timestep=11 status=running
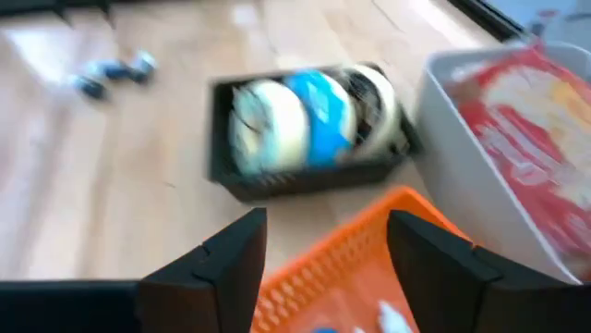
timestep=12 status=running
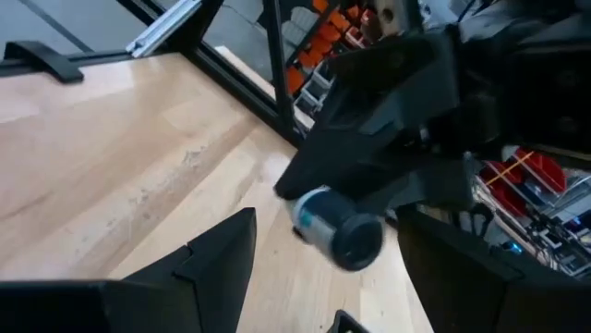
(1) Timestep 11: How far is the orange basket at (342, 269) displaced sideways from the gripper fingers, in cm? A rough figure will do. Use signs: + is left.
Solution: -2
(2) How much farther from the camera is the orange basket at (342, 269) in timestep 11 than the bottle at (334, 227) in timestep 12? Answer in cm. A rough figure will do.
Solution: 11
